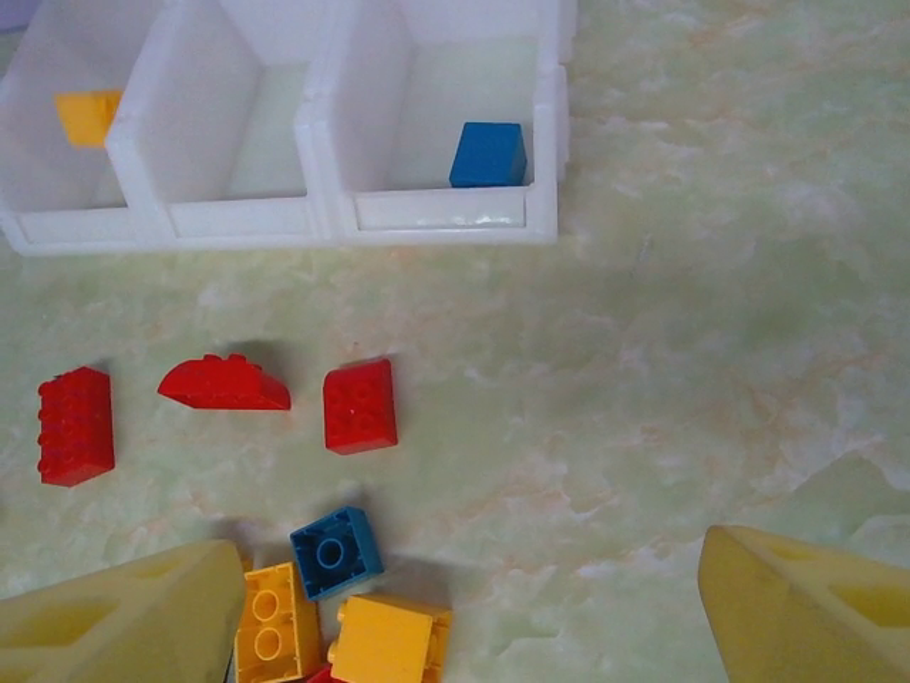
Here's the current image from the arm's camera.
### From the lego at (x=357, y=407) to the containers at (x=442, y=218): what is the 3D move in camera-relative left/right, up/down and forward/back?
A: right: 4.2 centimeters, down: 9.6 centimeters and forward: 0.7 centimeters
B: right: 4.2 centimeters, up: 9.6 centimeters and forward: 0.7 centimeters
C: left: 4.2 centimeters, up: 9.6 centimeters and forward: 0.7 centimeters
D: left: 4.2 centimeters, down: 9.6 centimeters and forward: 0.7 centimeters
B

### Fingers open to 5 centimeters. Is the lego at (x=357, y=407) narrow enough for them?
A: Yes
B: No
A

